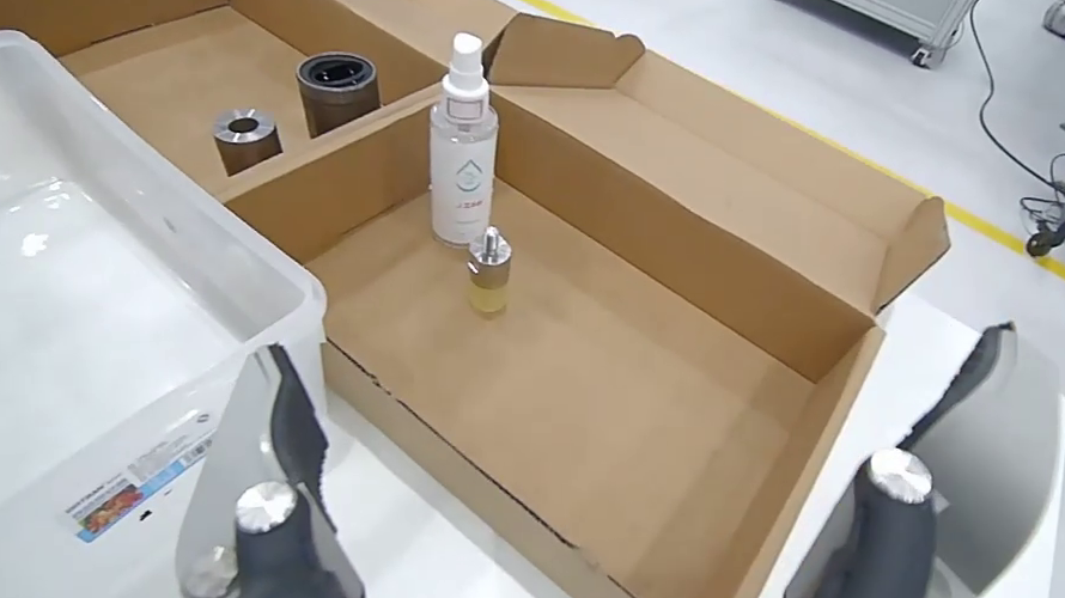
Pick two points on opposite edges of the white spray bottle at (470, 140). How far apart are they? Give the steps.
Real size ~ 3.9 cm
Opposite edges: (430, 140), (496, 140)
Size in pixels = 496 - 430 = 66 px
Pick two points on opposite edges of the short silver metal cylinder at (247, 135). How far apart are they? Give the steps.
Real size ~ 3.8 cm
Opposite edges: (217, 149), (274, 123)
Size in pixels = sqrt((274 - 217)**2 + (149 - 123)**2) = 63 px
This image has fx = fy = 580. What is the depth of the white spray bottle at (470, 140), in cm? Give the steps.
Distance from the camera = focal length * real size / size in pixels = 580 * 3.9 / 66 = 34.3 cm
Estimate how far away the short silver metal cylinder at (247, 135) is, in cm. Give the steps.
Distance from the camera = focal length * real size / size in pixels = 580 * 3.8 / 63 = 35.0 cm
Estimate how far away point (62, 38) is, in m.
0.453
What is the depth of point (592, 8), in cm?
231.6
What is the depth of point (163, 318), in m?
0.329
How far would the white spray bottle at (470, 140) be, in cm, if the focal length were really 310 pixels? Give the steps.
Distance from the camera = focal length * real size / size in pixels = 310 * 3.9 / 66 = 18.3 cm
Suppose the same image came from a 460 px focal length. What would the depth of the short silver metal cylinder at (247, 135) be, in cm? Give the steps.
Distance from the camera = focal length * real size / size in pixels = 460 * 3.8 / 63 = 27.7 cm
